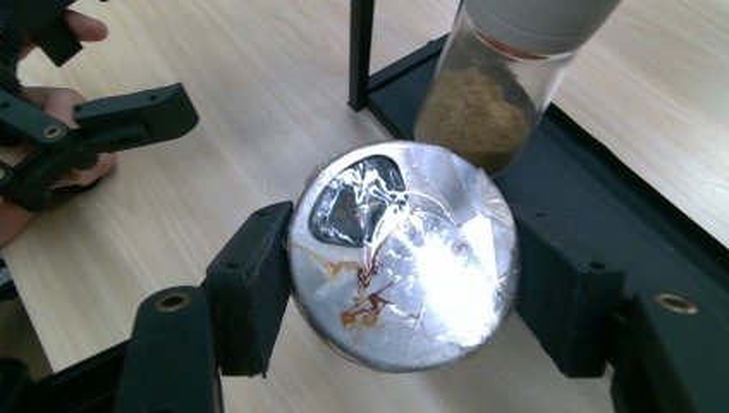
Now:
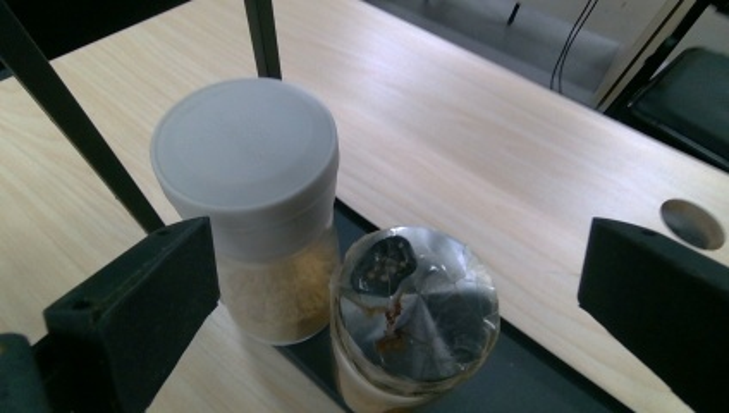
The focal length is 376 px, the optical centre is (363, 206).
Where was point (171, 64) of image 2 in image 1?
out of view
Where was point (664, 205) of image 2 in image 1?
out of view
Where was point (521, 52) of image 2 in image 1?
out of view
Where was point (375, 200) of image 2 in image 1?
hidden
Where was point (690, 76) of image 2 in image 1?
out of view
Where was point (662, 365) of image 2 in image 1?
on the gripper
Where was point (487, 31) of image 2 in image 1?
out of view
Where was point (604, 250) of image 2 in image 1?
on the gripper
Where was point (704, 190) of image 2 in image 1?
out of view
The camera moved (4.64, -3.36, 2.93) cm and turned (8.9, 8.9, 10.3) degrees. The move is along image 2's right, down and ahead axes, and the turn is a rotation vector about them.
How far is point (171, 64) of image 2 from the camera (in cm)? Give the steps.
In image 1: out of view, so can't triangulate
Depth ≈ 51.0 cm
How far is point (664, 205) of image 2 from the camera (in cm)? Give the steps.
In image 1: out of view, so can't triangulate
Depth ≈ 42.7 cm
